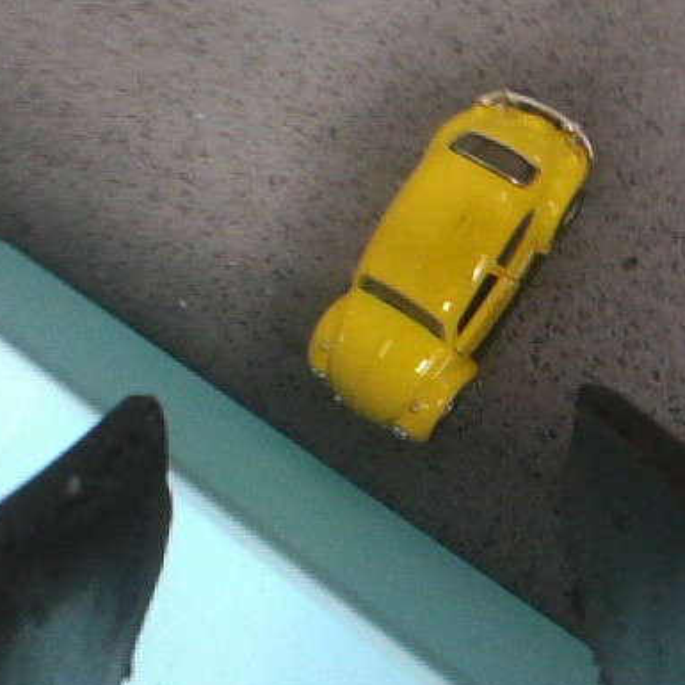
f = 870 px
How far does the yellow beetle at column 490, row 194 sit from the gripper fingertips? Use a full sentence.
The yellow beetle is located 131 mm from the end effector's fingertips.

